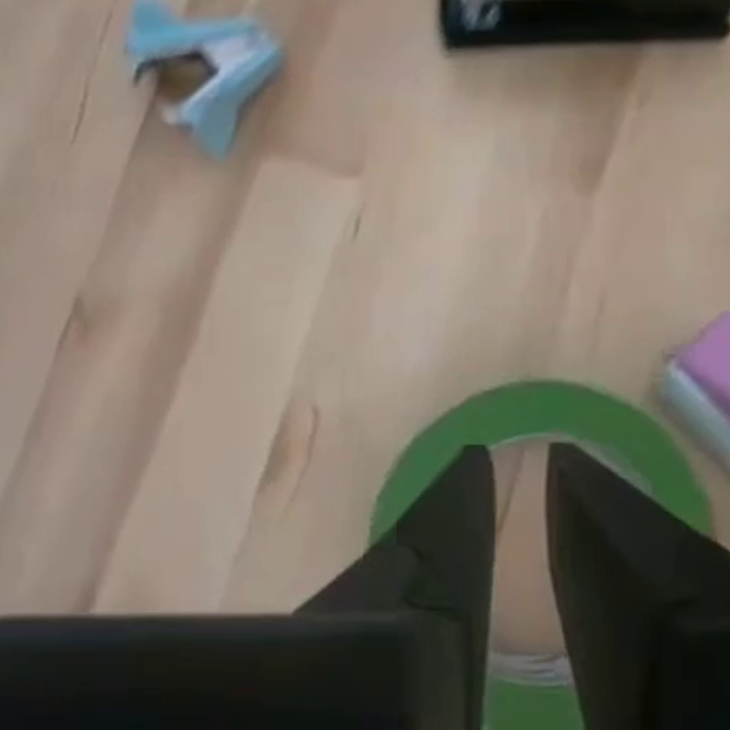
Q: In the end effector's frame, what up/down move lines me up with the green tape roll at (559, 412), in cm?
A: 4.6 down
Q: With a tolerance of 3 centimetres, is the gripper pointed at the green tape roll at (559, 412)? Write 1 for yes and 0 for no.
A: 0
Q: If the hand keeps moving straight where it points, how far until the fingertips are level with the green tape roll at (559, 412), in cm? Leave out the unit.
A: 12.0
